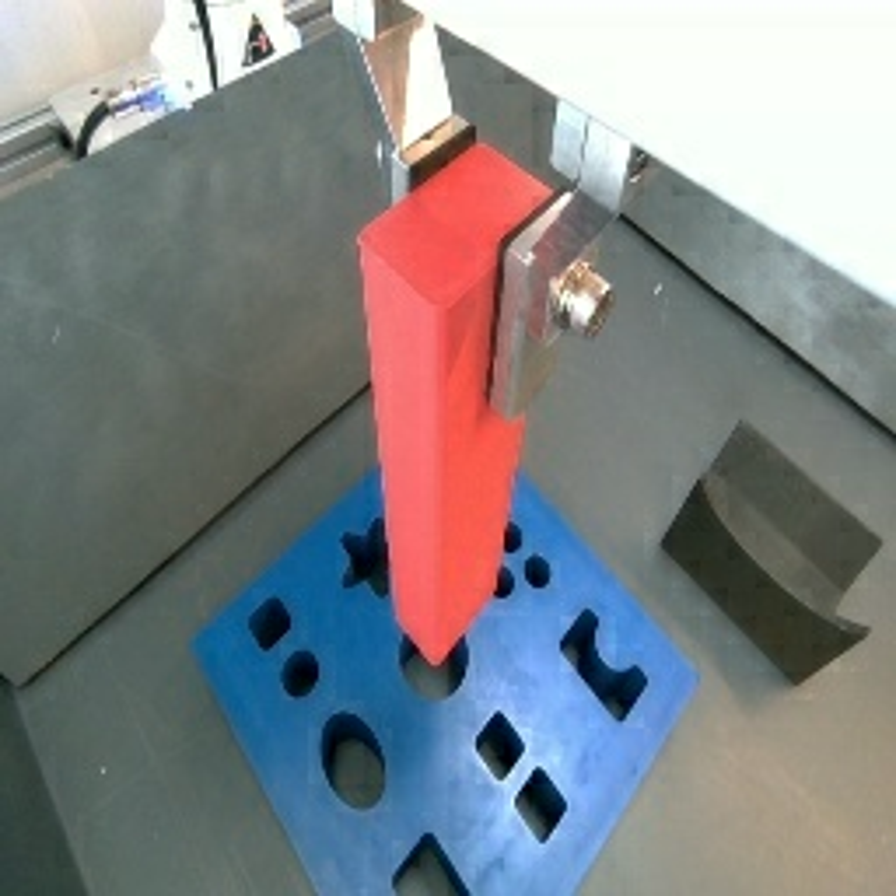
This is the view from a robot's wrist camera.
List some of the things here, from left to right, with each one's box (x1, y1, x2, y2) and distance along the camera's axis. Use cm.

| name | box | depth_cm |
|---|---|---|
| blue board with holes | [196, 472, 696, 896] | 35.1 |
| black curved block | [662, 424, 882, 682] | 43.7 |

